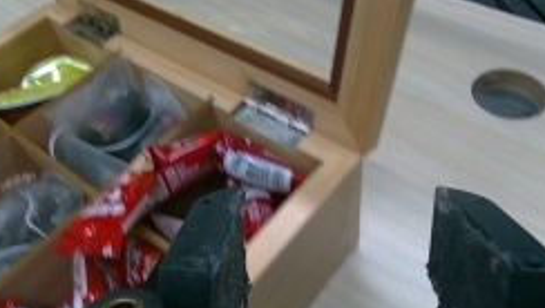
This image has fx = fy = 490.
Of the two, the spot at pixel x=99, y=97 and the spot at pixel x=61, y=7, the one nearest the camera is the spot at pixel x=99, y=97.
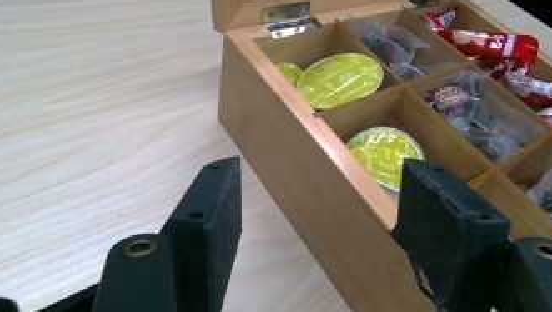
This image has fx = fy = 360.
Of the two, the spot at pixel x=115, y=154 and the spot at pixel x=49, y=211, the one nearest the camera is the spot at pixel x=49, y=211.
